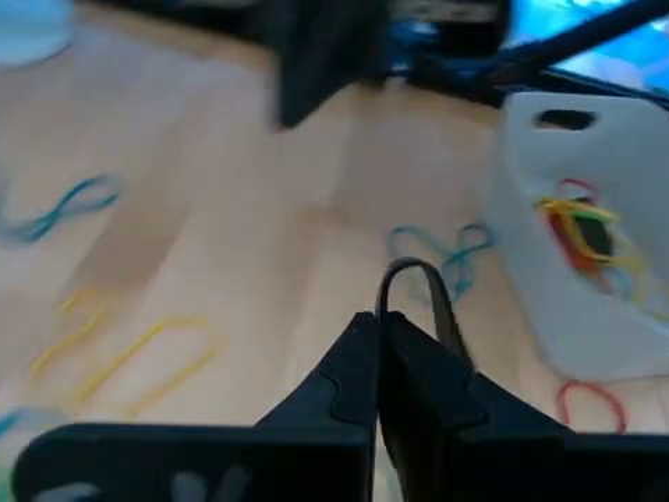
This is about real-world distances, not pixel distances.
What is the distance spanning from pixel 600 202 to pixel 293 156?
257 mm

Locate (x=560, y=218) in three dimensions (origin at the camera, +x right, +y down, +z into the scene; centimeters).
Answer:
(16.5, -2.4, 33.2)

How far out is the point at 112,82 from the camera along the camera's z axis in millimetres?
377

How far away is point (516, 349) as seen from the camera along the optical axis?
29.4 centimetres

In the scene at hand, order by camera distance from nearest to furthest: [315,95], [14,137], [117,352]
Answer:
[315,95] < [117,352] < [14,137]

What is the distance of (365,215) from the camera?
0.339 m

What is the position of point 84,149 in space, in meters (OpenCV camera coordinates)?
(-0.185, -0.075, 0.328)

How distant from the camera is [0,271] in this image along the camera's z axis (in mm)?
261

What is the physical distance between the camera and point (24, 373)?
23.0 centimetres

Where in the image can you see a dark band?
(421, 296)

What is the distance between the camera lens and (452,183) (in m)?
0.376

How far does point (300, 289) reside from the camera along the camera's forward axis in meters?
0.291

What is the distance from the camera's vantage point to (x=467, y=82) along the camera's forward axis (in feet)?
1.438

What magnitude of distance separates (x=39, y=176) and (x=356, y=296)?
0.234 m

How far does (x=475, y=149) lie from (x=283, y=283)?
22.8cm

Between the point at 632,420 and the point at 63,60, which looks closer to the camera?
the point at 632,420

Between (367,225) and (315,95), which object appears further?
(367,225)

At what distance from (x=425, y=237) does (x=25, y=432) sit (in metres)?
0.269
